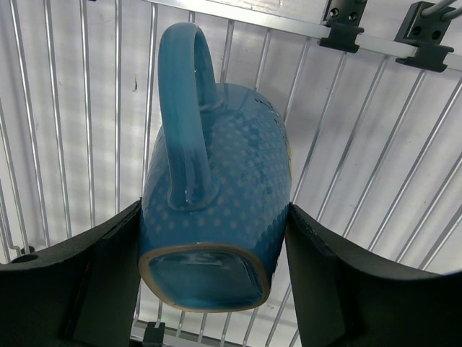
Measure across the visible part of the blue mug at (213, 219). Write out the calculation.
Actual size: about 11.3 cm
Edge pixels: (203, 311), (228, 84)
Size in pixels = sqrt((228 - 203)^2 + (311 - 84)^2) = 228 px
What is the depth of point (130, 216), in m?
0.119
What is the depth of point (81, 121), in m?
0.260
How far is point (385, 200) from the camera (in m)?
0.255
